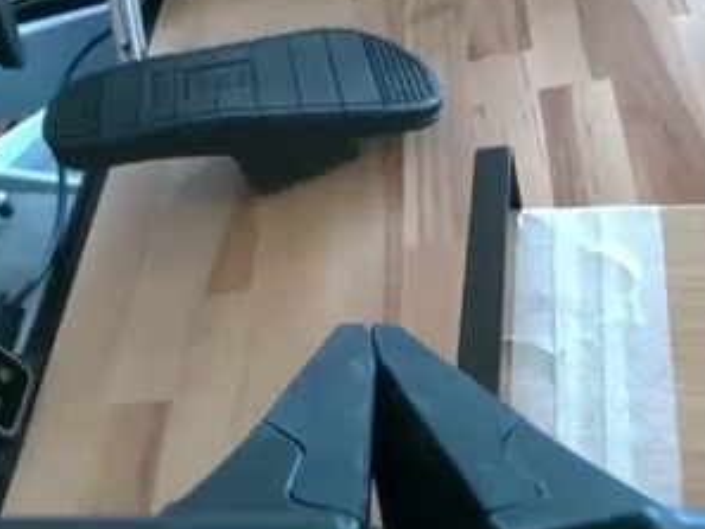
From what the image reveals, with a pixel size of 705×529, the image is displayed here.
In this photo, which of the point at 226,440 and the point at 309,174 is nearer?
the point at 226,440

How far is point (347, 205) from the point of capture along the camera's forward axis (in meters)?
0.49

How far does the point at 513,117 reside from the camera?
49.3 centimetres

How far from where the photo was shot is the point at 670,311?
0.758ft

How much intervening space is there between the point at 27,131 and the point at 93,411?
1.64 m

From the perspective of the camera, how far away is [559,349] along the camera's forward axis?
9.18 inches

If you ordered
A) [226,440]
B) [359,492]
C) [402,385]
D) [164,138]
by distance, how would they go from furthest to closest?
[164,138] → [226,440] → [402,385] → [359,492]

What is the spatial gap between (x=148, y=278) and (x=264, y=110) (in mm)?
135

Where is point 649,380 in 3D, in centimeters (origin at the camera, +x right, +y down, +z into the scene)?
(8.2, 3.2, 22.2)

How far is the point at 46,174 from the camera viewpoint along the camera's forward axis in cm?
177.9

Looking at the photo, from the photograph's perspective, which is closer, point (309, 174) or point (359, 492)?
point (359, 492)

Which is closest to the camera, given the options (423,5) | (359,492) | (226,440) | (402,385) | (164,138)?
(359,492)

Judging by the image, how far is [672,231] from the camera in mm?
246

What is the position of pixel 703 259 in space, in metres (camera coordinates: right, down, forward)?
(0.105, -0.002, 0.237)

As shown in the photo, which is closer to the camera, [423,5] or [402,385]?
[402,385]

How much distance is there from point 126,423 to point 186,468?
0.05 metres

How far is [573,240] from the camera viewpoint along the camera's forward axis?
25.2 centimetres

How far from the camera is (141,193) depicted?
0.55m

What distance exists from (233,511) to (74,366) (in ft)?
1.46

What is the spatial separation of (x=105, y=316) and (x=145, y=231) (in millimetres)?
69

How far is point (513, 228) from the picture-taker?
24.9cm

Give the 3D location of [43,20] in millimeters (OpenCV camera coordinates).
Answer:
(-308, -244, 736)

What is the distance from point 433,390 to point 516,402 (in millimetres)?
150
